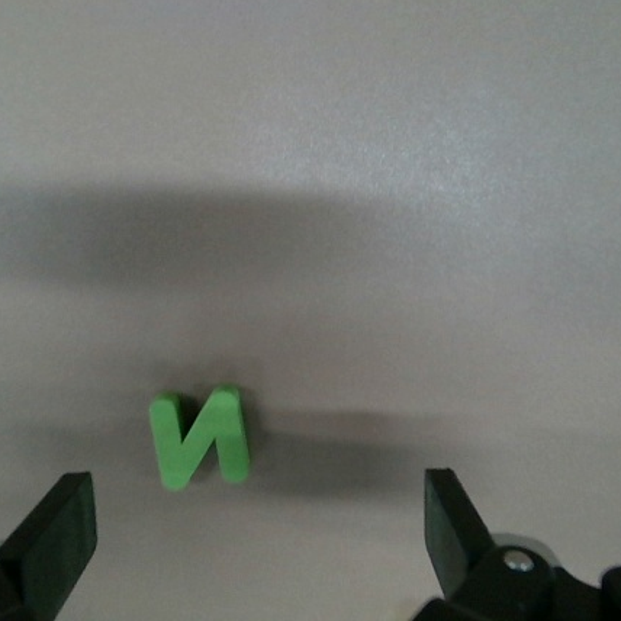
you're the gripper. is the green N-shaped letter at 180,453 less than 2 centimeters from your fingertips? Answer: no
